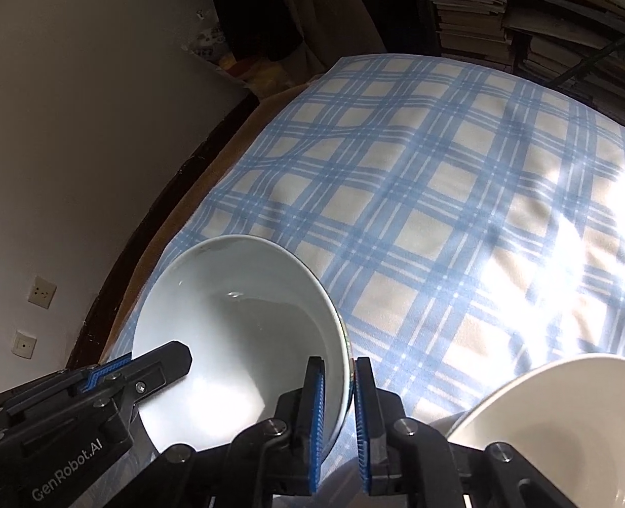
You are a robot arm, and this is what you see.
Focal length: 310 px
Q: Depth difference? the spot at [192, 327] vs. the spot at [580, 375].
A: 7.1 cm
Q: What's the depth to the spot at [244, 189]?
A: 28.0 cm
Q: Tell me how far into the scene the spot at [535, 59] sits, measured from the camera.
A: 54.8 cm
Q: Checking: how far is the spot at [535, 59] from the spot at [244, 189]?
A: 83.6 cm
